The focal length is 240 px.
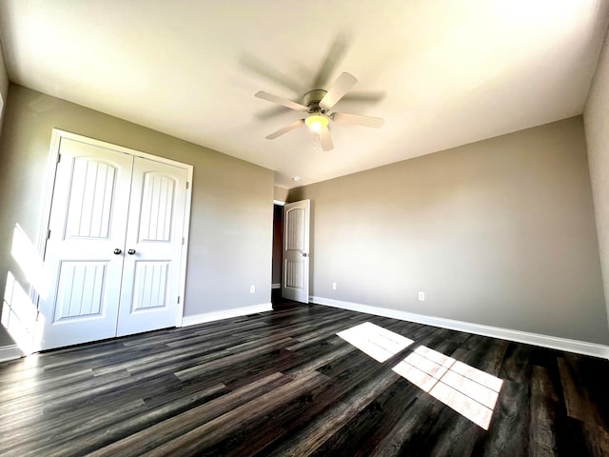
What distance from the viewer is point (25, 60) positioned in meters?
2.04

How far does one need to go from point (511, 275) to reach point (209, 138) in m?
4.21

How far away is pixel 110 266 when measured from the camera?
2.77 meters

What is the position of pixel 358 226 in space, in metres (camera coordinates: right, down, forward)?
(0.99, -0.04, 4.48)

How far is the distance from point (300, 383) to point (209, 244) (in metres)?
2.43

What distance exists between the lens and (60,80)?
2.27 m

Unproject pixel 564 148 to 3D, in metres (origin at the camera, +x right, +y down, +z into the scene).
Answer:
(2.91, -0.90, 2.73)

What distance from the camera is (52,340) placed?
242 centimetres

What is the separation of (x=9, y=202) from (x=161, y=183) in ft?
4.27

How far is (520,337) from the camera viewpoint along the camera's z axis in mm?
2826

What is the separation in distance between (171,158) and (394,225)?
3.46 m

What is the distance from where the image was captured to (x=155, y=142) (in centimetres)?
317

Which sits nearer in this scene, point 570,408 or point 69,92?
point 570,408

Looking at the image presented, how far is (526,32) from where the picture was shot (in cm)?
171

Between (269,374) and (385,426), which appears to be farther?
(269,374)

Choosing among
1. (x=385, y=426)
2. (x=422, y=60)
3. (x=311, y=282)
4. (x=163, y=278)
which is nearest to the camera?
(x=385, y=426)

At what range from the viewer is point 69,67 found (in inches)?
83.0

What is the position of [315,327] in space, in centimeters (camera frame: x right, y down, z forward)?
(15, 132, 325)

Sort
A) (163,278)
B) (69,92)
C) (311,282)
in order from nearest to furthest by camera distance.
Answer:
(69,92) < (163,278) < (311,282)

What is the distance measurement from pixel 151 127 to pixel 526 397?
4.48 metres

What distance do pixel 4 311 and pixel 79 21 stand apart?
98.8 inches

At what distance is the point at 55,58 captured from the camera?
2.02 metres
